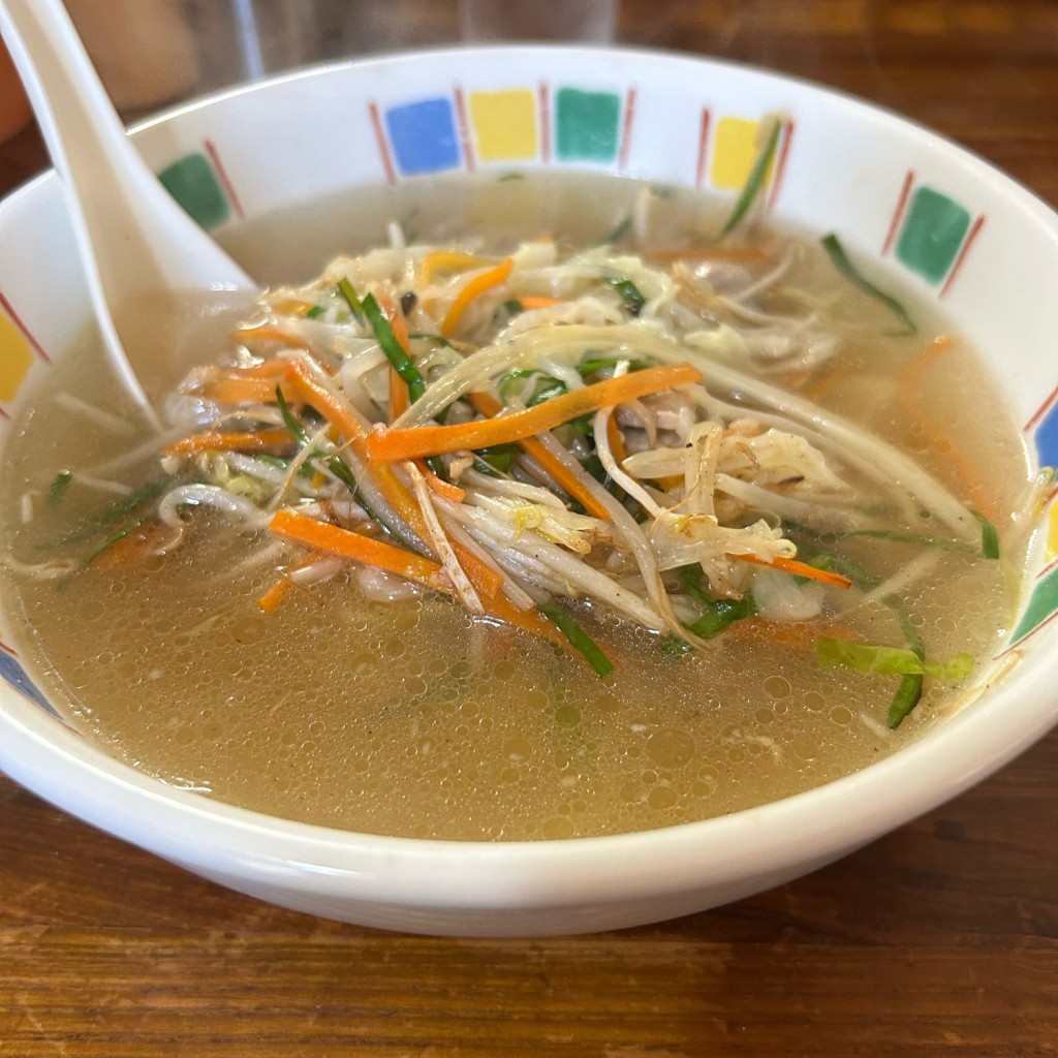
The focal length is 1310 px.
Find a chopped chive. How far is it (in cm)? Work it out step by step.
Pixel: (753, 181)
Edge pixels: (722, 238), (782, 123)
Span in the image = √((782 - 722)² + (238 - 123)²) = 130 px
Physical span ≈ 2.8 cm
Depth = focal length · physical span / span in the image = 1310 · 2.8 / 130 = 28.2 cm
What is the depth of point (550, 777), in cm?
19.7
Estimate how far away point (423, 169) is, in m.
0.295
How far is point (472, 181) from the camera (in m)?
0.296
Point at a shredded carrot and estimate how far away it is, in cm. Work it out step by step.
Pixel: (529, 417)
Edge pixels: (370, 453), (701, 373)
Span in the image = √((701 - 370)² + (453 - 373)²) = 341 px
Physical span ≈ 5.7 cm
Depth = focal length · physical span / span in the image = 1310 · 5.7 / 341 = 21.9 cm
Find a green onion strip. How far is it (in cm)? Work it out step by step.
Pixel: (867, 284)
Edge pixels: (822, 238), (915, 334)
Span in the image = √((915 - 822)² + (334 - 238)²) = 134 px
Physical span ≈ 2.7 cm
Depth = focal length · physical span / span in the image = 1310 · 2.7 / 134 = 26.4 cm
